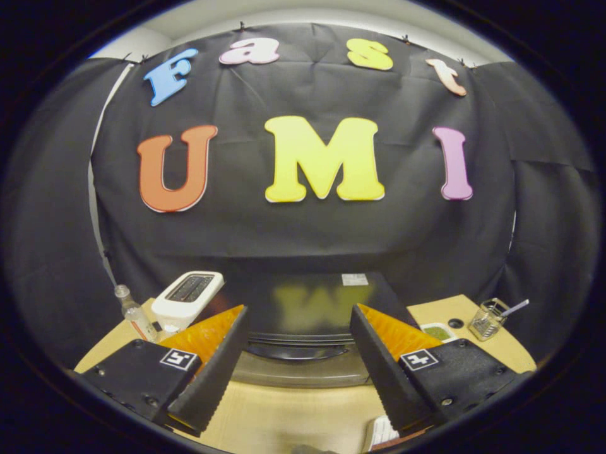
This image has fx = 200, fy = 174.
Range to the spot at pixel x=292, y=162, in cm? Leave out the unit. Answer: 55.6
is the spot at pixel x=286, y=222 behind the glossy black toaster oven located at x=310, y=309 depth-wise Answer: yes
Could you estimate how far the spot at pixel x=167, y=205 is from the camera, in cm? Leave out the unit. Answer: 53.6
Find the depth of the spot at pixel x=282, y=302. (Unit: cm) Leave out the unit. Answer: 30.2
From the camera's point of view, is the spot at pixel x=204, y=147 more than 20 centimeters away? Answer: yes
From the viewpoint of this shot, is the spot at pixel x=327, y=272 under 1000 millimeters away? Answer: yes
